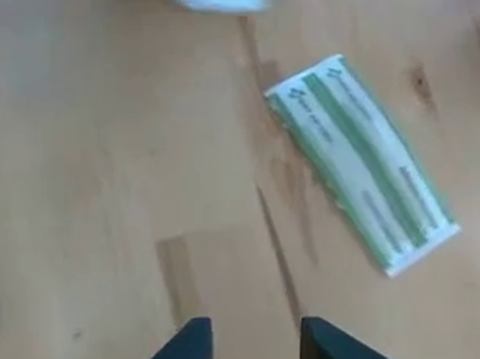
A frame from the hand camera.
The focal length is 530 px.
**Figure out the length of the green-striped strip.**
Approximately 9.0 cm.

**Report the depth value at the green-striped strip.**
About 21.3 cm from the camera.

